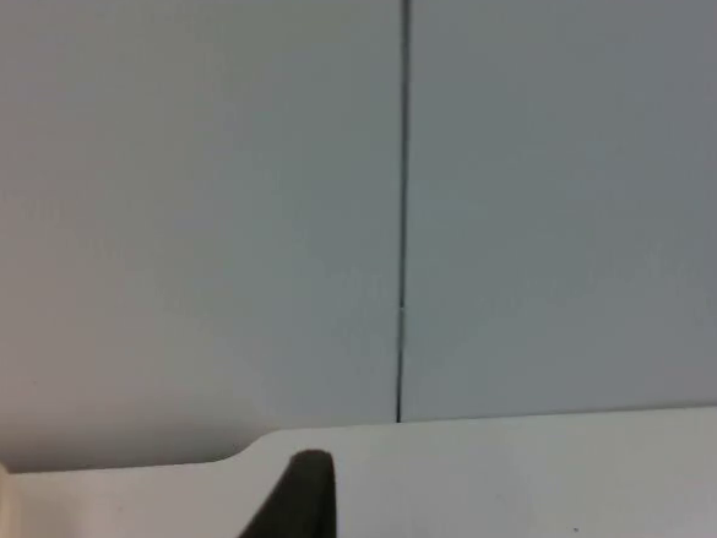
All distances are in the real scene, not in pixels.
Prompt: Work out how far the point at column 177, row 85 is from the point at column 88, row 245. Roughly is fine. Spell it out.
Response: One hundred thirty-nine millimetres

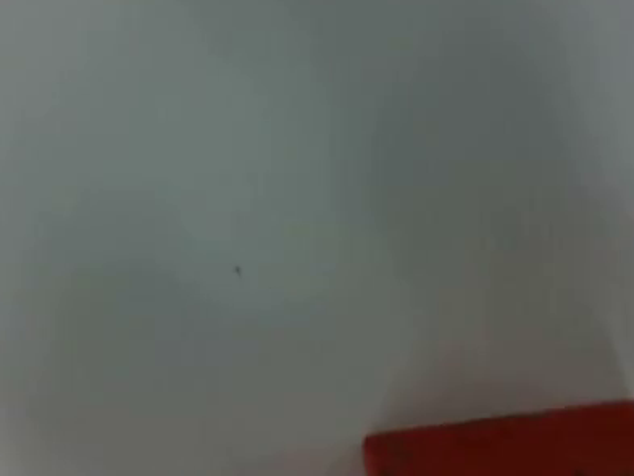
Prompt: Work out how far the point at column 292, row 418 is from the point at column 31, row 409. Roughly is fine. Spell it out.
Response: Forty-four millimetres

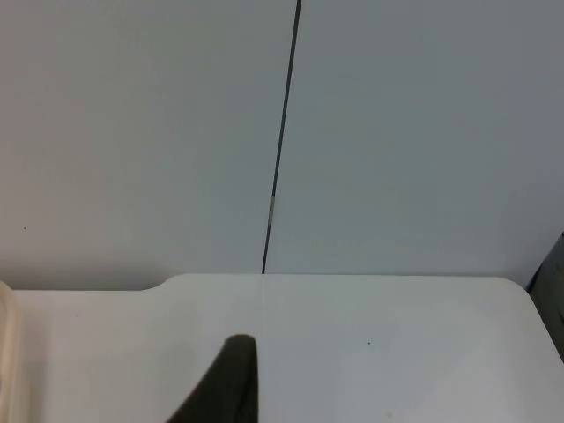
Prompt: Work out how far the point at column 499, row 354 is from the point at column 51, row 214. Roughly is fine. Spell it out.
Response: Five hundred sixty-nine millimetres

